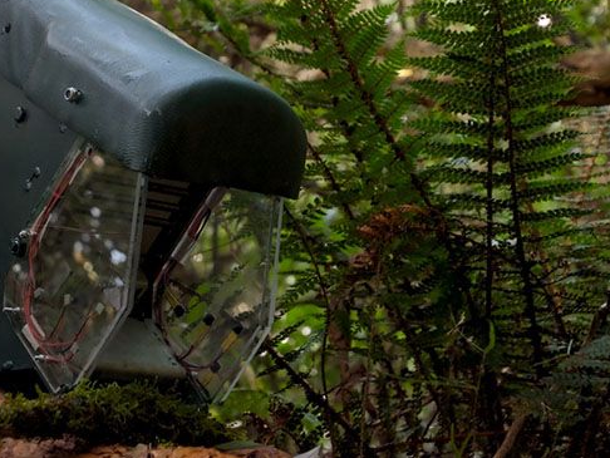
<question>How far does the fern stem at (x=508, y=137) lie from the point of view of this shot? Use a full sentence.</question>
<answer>The fern stem at (x=508, y=137) sits 1274 mm from the camera.</answer>
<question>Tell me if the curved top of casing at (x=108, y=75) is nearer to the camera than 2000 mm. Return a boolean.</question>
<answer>True</answer>
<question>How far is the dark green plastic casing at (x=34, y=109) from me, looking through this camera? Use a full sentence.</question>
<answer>The dark green plastic casing at (x=34, y=109) is at a depth of 1145 mm.</answer>
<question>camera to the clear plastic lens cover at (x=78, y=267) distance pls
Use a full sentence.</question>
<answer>The clear plastic lens cover at (x=78, y=267) appears at a camera distance of 1120 mm.</answer>
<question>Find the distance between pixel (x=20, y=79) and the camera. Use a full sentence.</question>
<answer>Pixel (x=20, y=79) appears at a camera distance of 1150 mm.</answer>
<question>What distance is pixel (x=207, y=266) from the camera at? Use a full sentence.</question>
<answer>The estimated depth of pixel (x=207, y=266) from the camera is 1215 mm.</answer>
